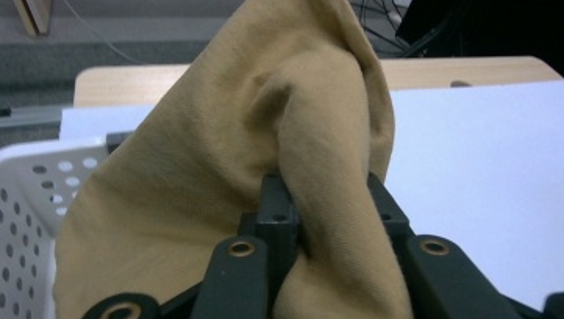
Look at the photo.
Q: If I drew a straight line from pixel <64, 197> to the fabric at <271, 163>, how long would it be? Use inches. Number only.
A: 7.9
Q: What distance is pixel <511, 136> from the camera at? Use inches. Number only.
A: 17.6
Q: distance camera the fabric at <271, 163>
Use inches. Number only.
A: 4.6
Q: Where along the depth axis is pixel <517, 118>, counting from the camera? Use inches. Number only.
A: 18.9
